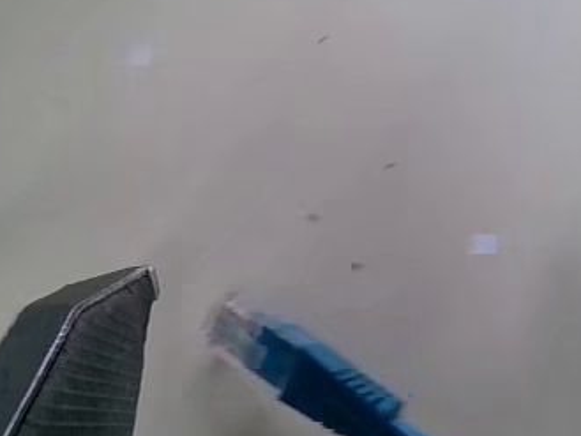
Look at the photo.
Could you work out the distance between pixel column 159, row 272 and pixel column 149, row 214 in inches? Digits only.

0.5

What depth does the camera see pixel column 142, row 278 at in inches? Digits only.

3.7

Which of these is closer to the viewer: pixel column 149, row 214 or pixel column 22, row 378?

pixel column 22, row 378

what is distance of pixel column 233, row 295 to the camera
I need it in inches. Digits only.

4.9

